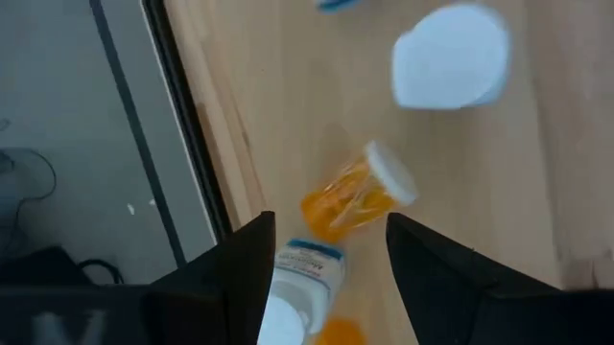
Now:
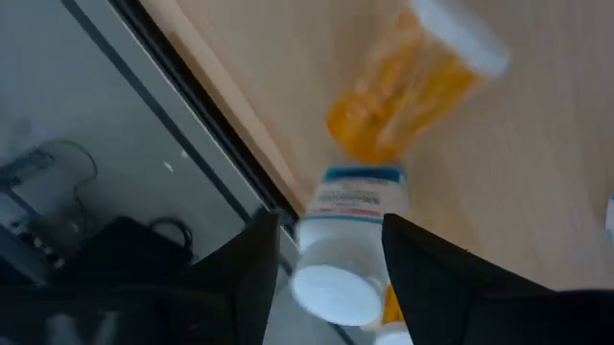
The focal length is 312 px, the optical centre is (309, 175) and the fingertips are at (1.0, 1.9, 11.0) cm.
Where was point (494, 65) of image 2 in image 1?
[407, 198]
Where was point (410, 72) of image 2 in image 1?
[358, 188]
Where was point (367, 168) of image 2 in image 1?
[321, 245]
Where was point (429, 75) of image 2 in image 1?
[369, 193]
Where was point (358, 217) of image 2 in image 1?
[305, 273]
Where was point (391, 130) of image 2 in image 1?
[339, 221]
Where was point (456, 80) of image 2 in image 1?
[383, 201]
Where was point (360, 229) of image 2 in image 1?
[305, 282]
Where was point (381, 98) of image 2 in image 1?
[339, 198]
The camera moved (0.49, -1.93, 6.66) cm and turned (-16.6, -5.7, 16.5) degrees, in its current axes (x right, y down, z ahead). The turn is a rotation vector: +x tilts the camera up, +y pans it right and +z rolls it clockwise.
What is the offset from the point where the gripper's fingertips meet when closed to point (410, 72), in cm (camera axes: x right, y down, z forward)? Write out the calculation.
Match in image 1: (358, 188)
Lens distortion: small
Without the rotation = (358, 188) rotated by (16.6, 5.7, -16.5) degrees = (381, 76)
Parallax in x = 381 - 410 = -29 px
Pixels from centre = 381 - 309 = 72 px
Depth = (focal length * move right - pixels from centre * move ahead) / parallax = (312 * 0.49 - 72 * 6.66) / (-29) = (152.88 - 479.52) / (-29) = -326.64 / (-29) = 11.3 cm
Right of the camera = (x - centre x) * depth / focal length = (410 - 309) * 11.3 / 312 = 3.7 cm
Down from the camera = (y - centre y) * depth / focal length = (72 - 175) * 11.3 / 312 = -3.7 cm
Offset = (right, down, depth) - fingertips = (3.7, -3.7, 11.3) - (1.0, 1.9, 11.0) = (2.7, -5.6, 0.3) cm
If I closed now, would that point be between the fingertips? no
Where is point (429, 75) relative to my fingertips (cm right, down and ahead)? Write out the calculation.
Match in image 1: (369, 193)
Lens distortion: small
Without the rotation = (369, 193) rotated by (16.6, 5.7, -16.5) degrees = (394, 78)
Parallax in x = 394 - 429 = -35 px
Pixels from centre = 394 - 309 = 85 px
Depth = (focal length * move right - pixels from centre * move ahead) / parallax = (312 * 0.49 - 85 * 6.66) / (-35) = (152.88 - 566.1) / (-35) = -413.22 / (-35) = 11.8 cm
Right of the camera = (x - centre x) * depth / focal length = (429 - 309) * 11.8 / 312 = 4.5 cm
Down from the camera = (y - centre y) * depth / focal length = (75 - 175) * 11.8 / 312 = -3.8 cm
Offset = (right, down, depth) - fingertips = (4.5, -3.8, 11.8) - (1.0, 1.9, 11.0) = (3.5, -5.7, 0.8) cm
If I closed now, would that point be between the fingertips? no
